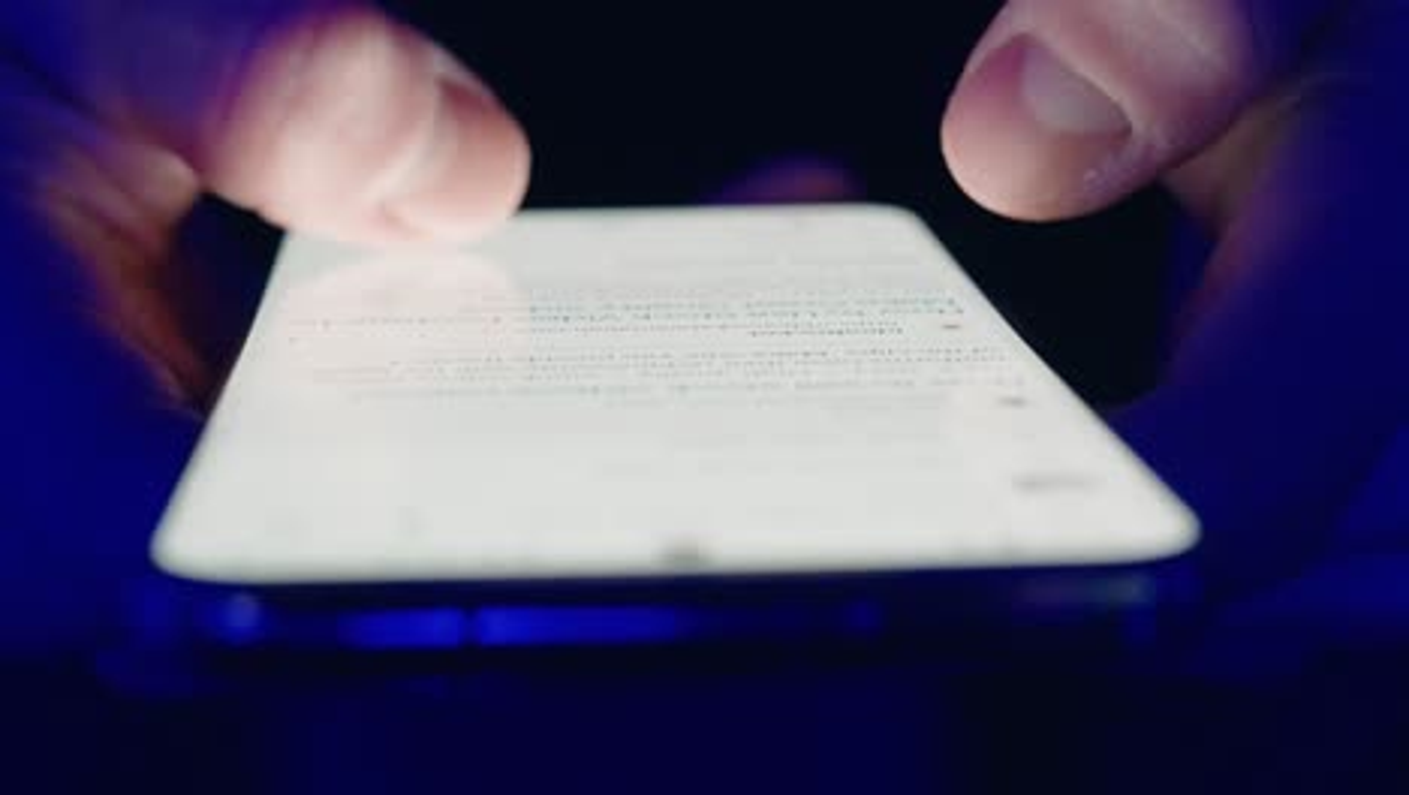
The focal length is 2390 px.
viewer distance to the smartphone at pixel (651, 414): 7 in
